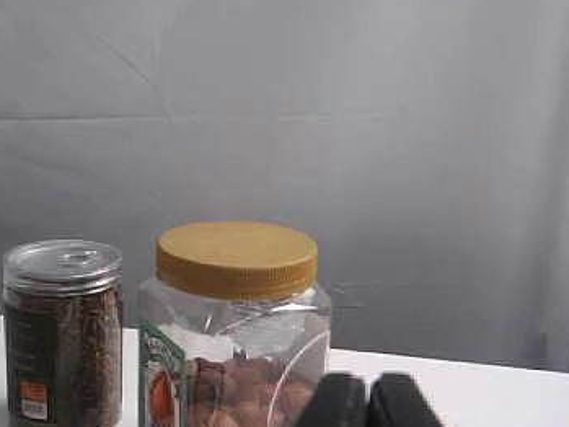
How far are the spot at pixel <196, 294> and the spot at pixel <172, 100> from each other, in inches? approximately 20.9 in
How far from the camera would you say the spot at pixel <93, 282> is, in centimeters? approximately 53.9 cm
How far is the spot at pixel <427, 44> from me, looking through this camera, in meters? approximately 0.881 m
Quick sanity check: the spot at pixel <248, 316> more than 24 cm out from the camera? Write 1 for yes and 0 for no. 1
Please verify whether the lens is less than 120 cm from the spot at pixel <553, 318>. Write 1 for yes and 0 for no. 1
